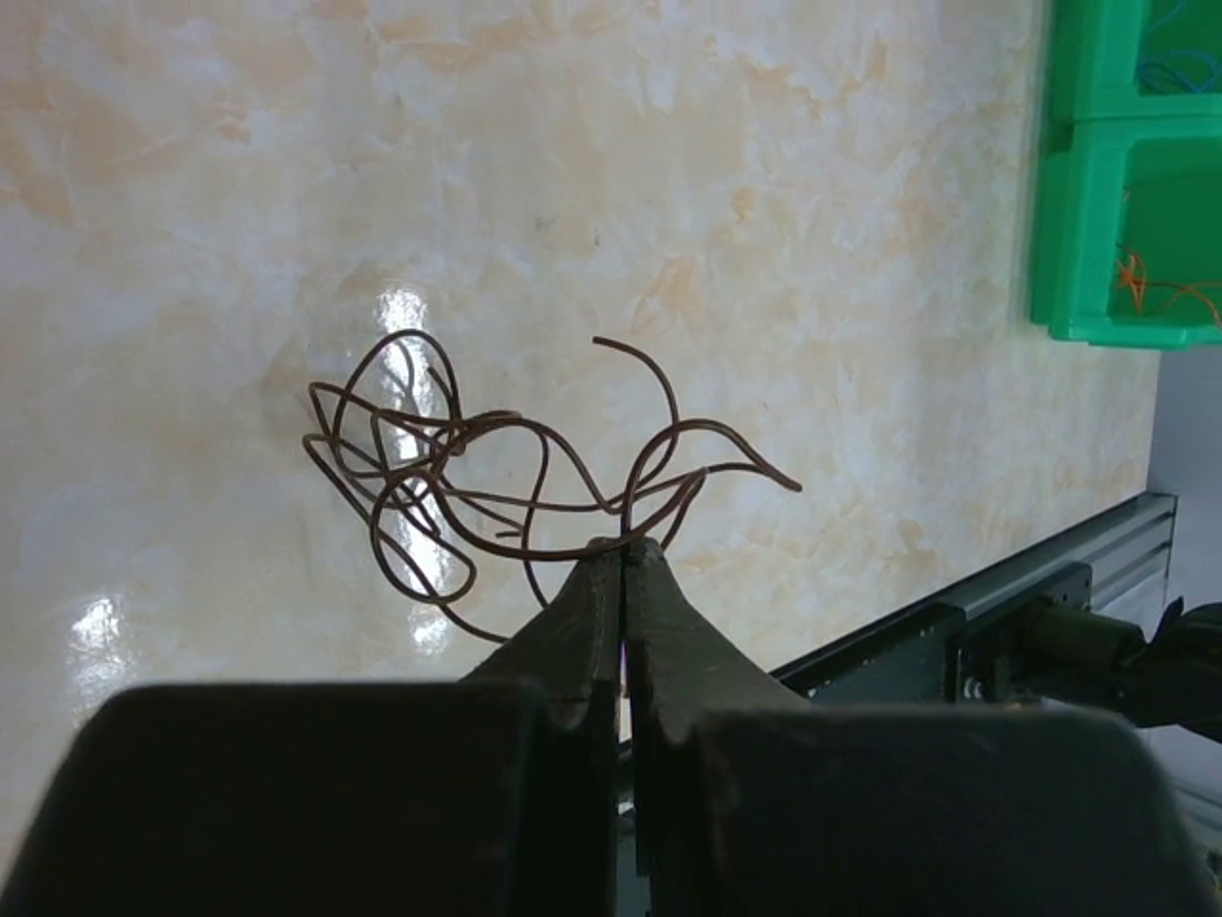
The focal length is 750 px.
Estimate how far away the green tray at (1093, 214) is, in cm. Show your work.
Physical span ≈ 12.3 cm
Edge pixels: (1126, 121), (1126, 346)
Apparent span = 346 − 121 = 225 px
Depth = focal length × physical span ÷ apparent span = 750 × 12.3 ÷ 225 = 41.0 cm
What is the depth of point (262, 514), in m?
0.200
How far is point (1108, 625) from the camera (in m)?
0.464
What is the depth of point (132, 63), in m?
0.169
